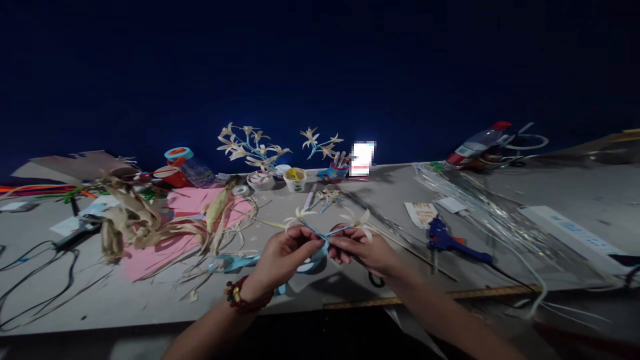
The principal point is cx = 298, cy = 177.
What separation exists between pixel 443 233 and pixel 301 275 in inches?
14.79

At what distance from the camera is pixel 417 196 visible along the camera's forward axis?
1.650 ft

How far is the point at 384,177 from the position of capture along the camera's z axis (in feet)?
1.891

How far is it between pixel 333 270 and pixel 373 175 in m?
0.422

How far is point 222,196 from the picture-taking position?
49.7cm

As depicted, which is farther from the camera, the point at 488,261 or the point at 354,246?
the point at 488,261

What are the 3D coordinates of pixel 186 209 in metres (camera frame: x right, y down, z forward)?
(-0.350, 0.132, 0.489)

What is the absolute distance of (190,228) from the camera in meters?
0.420

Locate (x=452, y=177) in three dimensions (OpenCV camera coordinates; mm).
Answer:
(549, -4, 554)

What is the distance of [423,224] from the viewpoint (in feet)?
1.403

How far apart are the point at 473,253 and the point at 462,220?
0.126 metres

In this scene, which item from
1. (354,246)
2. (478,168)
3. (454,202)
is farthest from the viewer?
(478,168)

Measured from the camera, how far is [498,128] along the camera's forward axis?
0.453 m

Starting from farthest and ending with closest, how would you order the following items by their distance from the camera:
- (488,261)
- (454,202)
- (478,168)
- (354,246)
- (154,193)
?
(478,168), (154,193), (454,202), (488,261), (354,246)

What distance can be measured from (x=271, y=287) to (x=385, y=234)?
0.340 metres

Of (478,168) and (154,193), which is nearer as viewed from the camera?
(154,193)

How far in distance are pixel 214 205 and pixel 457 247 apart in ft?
2.109

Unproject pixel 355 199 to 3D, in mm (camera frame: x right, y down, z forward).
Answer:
(183, 91, 502)

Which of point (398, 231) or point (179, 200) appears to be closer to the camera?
point (398, 231)

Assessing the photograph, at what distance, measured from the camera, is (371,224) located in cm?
43.6

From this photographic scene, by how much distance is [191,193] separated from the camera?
0.540m

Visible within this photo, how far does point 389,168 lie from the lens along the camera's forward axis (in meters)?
0.612

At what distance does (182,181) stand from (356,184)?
623 millimetres
